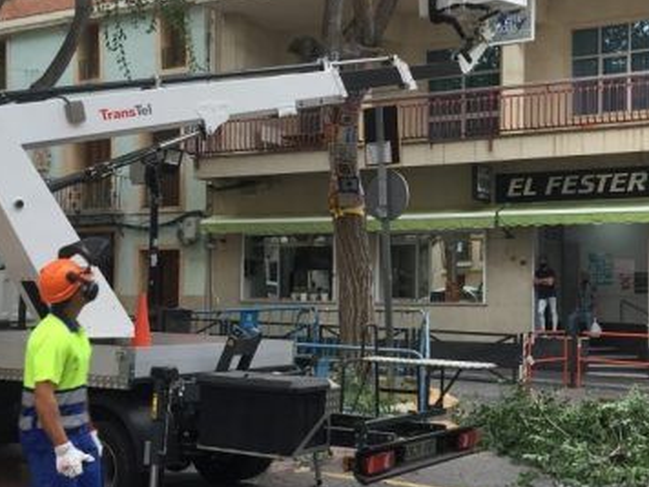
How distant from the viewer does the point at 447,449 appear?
24.0 ft

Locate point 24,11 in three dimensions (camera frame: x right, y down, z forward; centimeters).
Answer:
(-757, -586, 2676)

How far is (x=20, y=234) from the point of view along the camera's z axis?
7.16 m

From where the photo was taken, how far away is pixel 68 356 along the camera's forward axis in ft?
16.9

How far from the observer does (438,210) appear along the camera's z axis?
21108 mm

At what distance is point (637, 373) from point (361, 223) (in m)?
7.29

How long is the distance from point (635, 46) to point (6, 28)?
15.9 meters

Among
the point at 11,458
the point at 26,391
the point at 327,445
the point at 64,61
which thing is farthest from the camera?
the point at 64,61

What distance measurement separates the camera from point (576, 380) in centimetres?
1594

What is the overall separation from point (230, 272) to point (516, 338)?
29.7ft

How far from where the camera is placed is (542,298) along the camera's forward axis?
19.6m

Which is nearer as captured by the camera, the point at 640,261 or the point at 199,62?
the point at 640,261

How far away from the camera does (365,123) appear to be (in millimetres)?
11296

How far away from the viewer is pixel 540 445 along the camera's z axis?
31.0ft

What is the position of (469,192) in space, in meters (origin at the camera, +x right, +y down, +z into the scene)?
(2.94, -1.03, 20.72)

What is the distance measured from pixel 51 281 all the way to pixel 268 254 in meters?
18.6

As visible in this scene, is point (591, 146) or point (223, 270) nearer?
point (591, 146)

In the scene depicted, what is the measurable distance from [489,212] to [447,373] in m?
12.0

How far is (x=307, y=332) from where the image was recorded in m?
16.6

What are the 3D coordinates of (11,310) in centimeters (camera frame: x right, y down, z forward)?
(-282, 61, 954)

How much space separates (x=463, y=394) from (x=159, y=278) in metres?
12.1

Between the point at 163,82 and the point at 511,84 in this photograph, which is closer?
the point at 163,82

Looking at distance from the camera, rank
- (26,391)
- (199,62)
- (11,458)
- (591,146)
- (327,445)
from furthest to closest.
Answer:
(199,62) → (591,146) → (11,458) → (327,445) → (26,391)
